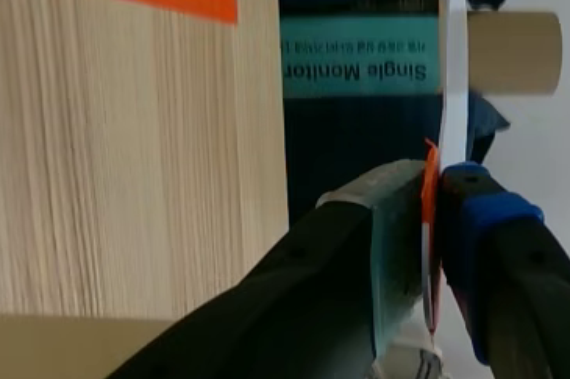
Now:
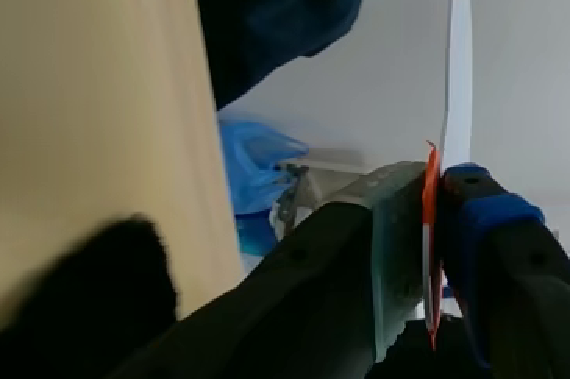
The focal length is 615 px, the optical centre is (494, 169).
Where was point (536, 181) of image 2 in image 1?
out of view
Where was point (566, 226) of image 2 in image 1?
out of view
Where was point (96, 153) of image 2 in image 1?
out of view
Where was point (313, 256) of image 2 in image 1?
on the gripper
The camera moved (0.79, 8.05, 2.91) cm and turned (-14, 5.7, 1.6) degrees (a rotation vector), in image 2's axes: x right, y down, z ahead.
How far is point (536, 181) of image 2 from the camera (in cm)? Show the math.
Same point in image 1: out of view, so can't triangulate
Depth ≈ 229.6 cm
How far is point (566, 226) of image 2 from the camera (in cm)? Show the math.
Same point in image 1: out of view, so can't triangulate
Depth ≈ 251.6 cm
